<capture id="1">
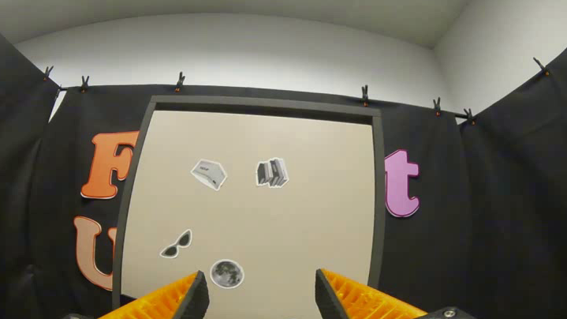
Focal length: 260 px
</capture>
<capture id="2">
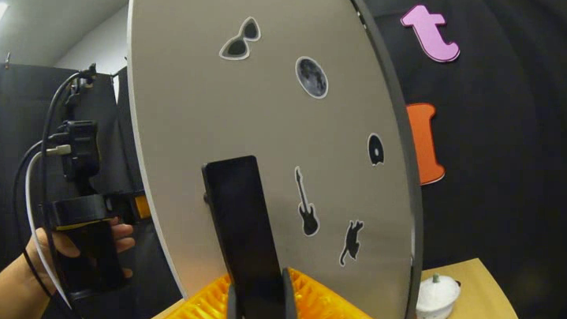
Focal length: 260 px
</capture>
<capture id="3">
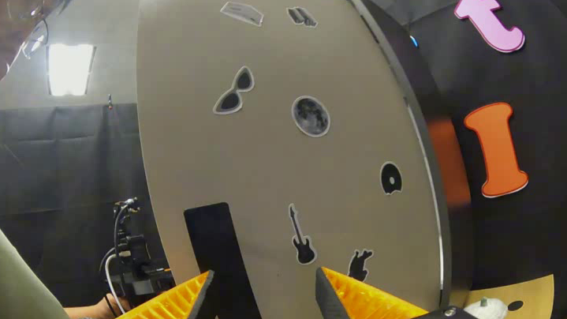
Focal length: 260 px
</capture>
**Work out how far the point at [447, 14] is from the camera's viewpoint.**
Maybe 507 millimetres.

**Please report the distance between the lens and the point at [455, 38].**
509 millimetres.

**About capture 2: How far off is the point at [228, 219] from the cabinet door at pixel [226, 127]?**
The distance is about 60 millimetres.

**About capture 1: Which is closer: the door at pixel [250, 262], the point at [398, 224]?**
The door at pixel [250, 262] sits closer.

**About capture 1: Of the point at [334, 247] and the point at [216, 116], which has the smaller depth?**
It looks like the point at [334, 247] is nearer.

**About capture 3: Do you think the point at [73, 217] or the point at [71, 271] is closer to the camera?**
It looks like the point at [71, 271] is nearer.

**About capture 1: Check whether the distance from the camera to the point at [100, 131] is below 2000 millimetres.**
yes

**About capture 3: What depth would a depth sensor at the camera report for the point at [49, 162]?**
Its depth is about 798 millimetres.

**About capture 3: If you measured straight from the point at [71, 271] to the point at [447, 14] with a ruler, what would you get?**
I get 1733 millimetres.

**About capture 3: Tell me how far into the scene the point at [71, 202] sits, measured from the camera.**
Close to 834 millimetres.

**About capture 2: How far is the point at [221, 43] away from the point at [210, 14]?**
Roughly 29 millimetres.

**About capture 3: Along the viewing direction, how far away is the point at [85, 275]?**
Roughly 730 millimetres from the viewpoint.

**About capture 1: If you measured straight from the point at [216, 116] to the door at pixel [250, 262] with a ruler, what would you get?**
Estimated: 270 millimetres.

